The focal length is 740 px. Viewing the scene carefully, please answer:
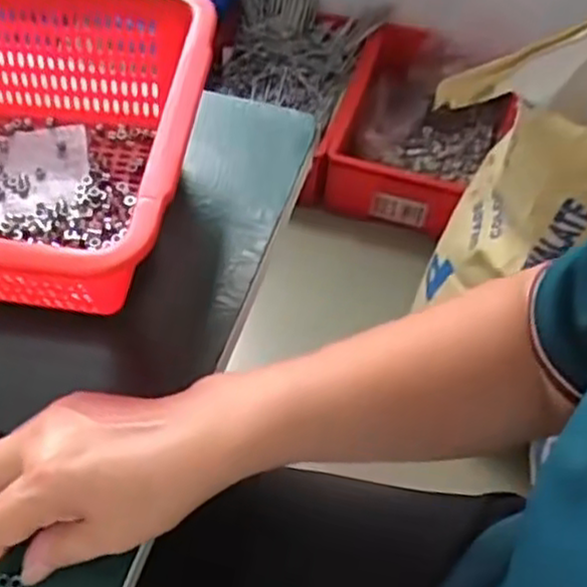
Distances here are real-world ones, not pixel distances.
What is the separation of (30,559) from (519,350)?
272 millimetres

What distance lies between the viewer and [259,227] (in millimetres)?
496

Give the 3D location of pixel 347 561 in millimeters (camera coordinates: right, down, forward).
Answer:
(44, 222, 609)

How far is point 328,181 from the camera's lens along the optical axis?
1.57 m

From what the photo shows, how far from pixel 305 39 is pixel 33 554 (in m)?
1.54

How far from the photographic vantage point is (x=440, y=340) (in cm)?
40.2

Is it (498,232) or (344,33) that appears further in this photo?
(344,33)

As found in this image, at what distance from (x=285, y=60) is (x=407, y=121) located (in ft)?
1.01

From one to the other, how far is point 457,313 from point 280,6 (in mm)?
1665

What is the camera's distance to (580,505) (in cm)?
27.6

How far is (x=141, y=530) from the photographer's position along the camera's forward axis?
0.34 meters

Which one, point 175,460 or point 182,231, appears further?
point 182,231

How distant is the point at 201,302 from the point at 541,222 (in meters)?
0.56

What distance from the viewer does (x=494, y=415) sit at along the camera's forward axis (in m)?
0.41

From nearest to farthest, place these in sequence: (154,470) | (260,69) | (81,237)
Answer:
(154,470) → (81,237) → (260,69)

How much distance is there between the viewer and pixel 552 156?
34.27 inches

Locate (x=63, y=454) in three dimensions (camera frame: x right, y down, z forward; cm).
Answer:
(-10.4, 7.3, 32.2)

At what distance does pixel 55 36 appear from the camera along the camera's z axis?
1.693 feet

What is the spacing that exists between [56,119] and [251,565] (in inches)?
15.11

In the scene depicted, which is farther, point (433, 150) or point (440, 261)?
point (433, 150)

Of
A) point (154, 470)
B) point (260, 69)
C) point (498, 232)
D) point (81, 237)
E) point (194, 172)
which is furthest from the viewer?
point (260, 69)

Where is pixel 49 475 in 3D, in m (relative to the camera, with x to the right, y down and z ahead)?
(-0.109, 0.081, 0.315)

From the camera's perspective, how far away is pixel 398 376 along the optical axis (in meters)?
0.39
